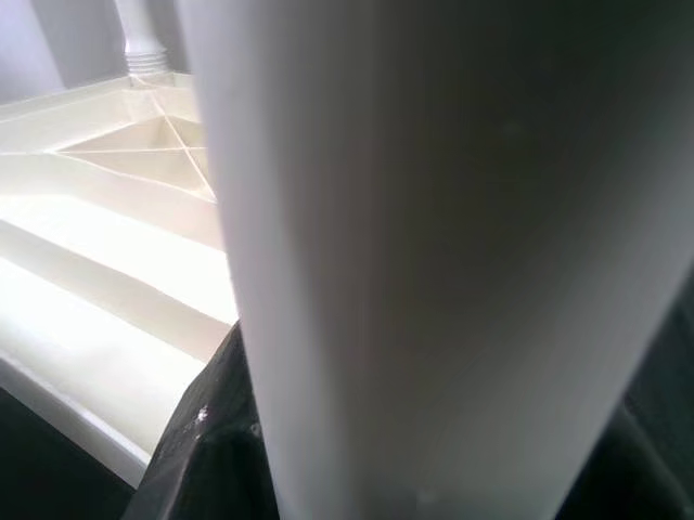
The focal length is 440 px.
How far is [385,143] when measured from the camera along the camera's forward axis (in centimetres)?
4.8

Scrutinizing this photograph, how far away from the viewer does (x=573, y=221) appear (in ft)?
0.165

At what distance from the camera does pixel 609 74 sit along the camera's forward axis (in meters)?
0.045

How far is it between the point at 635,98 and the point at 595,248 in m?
0.017

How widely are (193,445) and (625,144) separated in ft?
0.210

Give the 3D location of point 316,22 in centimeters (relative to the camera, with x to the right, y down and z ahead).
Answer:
(-0.3, -2.4, 4.6)

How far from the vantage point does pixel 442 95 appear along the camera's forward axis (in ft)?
0.149

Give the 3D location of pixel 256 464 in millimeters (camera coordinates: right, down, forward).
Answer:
(-12, 29, 60)

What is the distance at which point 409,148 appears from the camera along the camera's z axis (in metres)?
0.047

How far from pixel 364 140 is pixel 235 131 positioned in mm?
20

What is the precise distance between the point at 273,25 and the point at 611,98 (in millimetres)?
37

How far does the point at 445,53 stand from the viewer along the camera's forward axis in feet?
0.144

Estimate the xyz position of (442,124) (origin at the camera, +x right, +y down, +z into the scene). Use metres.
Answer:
(0.010, -0.014, 0.046)

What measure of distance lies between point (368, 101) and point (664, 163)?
3.6cm

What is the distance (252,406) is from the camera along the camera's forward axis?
0.062 m

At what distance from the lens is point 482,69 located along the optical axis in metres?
0.044

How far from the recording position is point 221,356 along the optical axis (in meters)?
0.068
